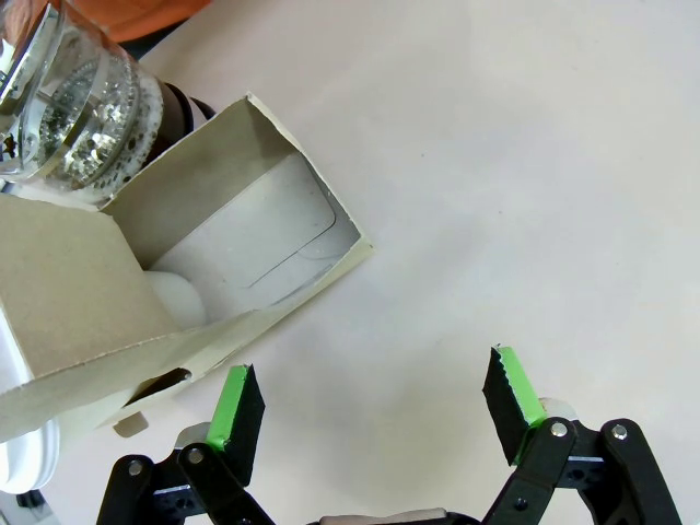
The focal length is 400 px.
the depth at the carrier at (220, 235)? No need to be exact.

roughly 26 cm

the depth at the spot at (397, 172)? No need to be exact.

roughly 24 cm

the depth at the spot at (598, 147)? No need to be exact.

roughly 22 cm

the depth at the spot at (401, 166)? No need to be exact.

roughly 24 cm

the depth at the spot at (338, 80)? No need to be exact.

roughly 25 cm

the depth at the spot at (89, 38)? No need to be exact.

roughly 13 cm

